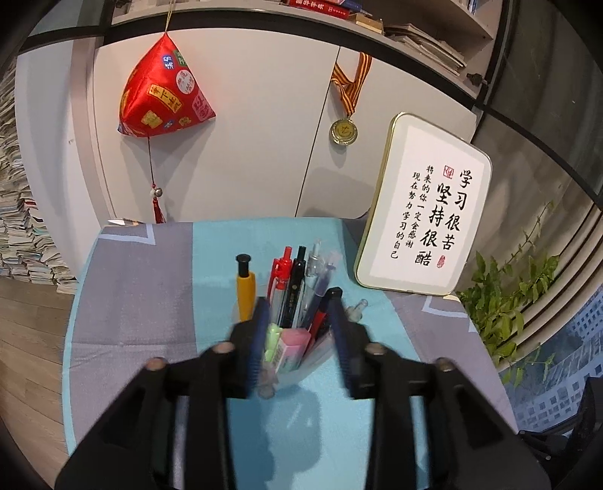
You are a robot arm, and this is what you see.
Work out how far the surface at [445, 194] is from the medal at [343, 130].
Approximately 30.1 cm.
When you look at this photo, can you tell me which of the two, the yellow marker at [245, 290] or the medal at [343, 130], is positioned farther away from the camera that took it?
The medal.
the red pouch at [162, 98] further than 12 cm from cam
(Y/N)
Y.
Which of the surface at [383, 95] or the surface at [445, 194] is the shorter distance from the camera?
The surface at [445, 194].
Tell me the distance from the viewpoint to the surface at [380, 186].
Approximately 26.8 cm.
The surface at [240, 302] is how far from the camera?
Approximately 14.9 cm.
Is the surface at [303, 310] set back farther from the camera than the surface at [465, 198]? (Y/N)
N.
What's the distance to the surface at [240, 400] from the camera position?
Approximately 17.9 cm.
